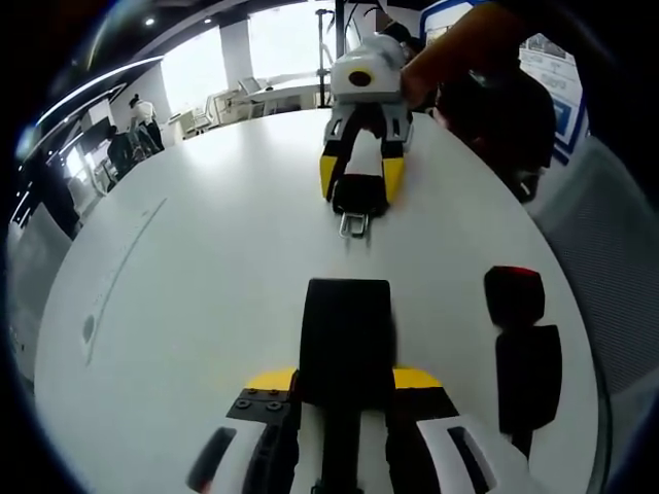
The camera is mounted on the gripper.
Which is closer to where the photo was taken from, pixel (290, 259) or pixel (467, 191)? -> The nearer one is pixel (290, 259).
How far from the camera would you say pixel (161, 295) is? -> The depth is 6.3 inches.
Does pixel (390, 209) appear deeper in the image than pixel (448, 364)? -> yes
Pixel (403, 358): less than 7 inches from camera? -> yes
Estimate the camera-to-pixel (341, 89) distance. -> Around 7.5 inches.
